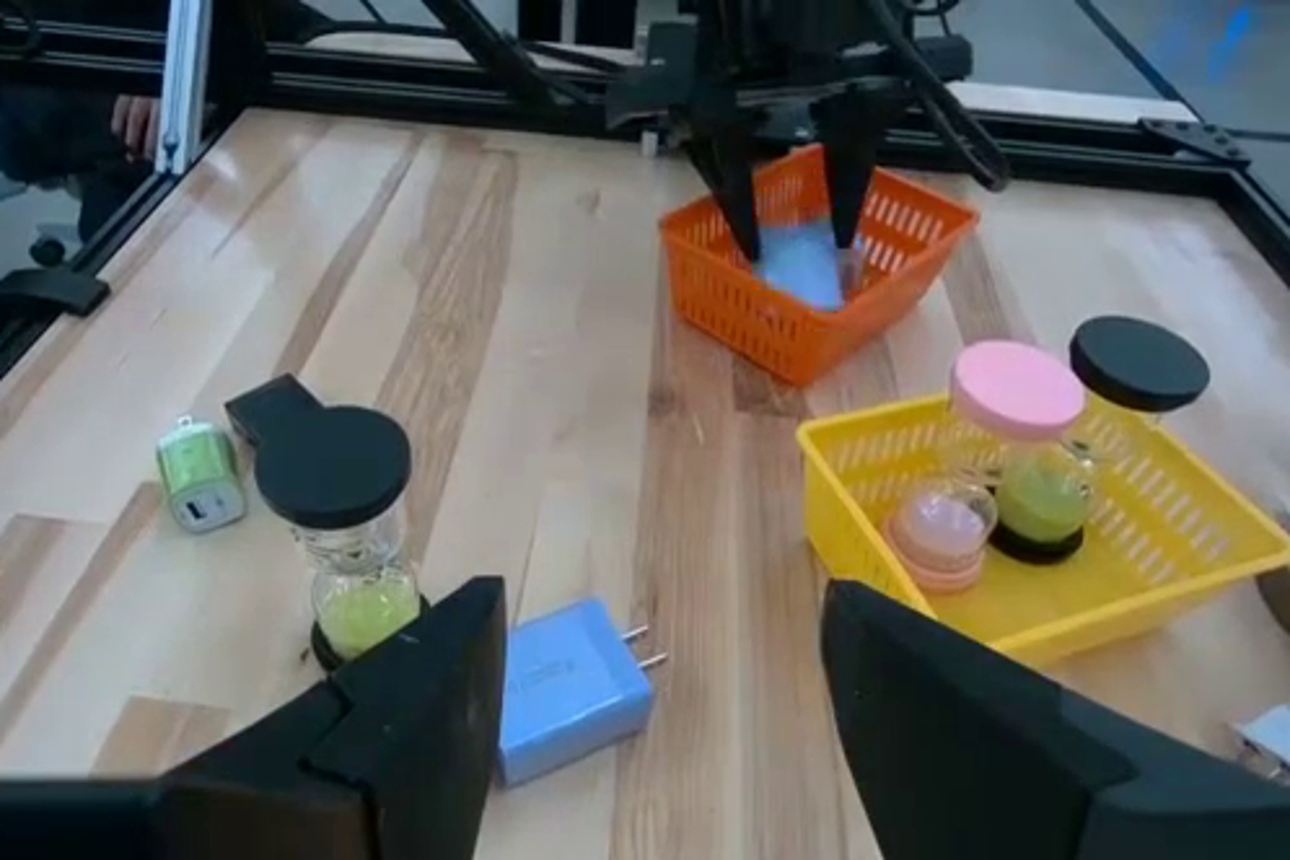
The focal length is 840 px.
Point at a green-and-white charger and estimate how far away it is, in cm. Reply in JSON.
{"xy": [198, 472], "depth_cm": 33.8}
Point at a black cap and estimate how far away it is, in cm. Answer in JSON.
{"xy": [332, 464], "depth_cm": 25.1}
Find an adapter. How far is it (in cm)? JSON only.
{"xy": [806, 260], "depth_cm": 46.6}
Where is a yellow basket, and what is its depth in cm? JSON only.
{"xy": [1169, 558], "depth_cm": 34.4}
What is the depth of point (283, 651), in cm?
31.6
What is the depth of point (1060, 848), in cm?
6.0
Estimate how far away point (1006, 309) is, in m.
0.501
